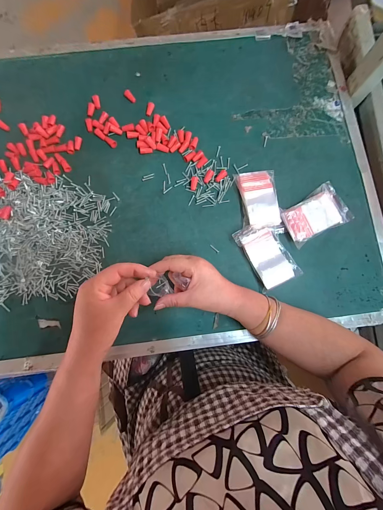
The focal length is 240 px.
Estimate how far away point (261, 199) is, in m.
0.397
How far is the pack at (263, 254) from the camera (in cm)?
39.3
